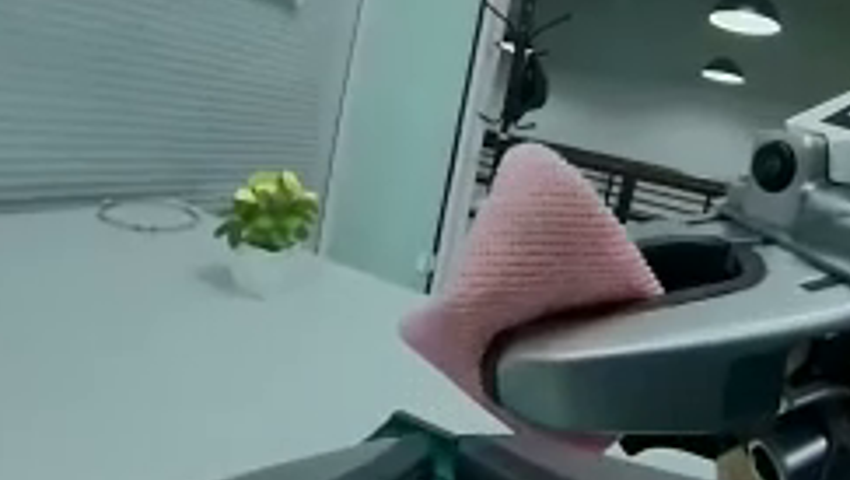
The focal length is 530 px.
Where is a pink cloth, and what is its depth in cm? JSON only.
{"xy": [550, 250], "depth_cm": 12.4}
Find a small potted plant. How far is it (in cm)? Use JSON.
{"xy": [271, 215], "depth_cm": 61.4}
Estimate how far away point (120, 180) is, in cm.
88.3
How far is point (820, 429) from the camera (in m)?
0.136
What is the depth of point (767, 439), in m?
0.146
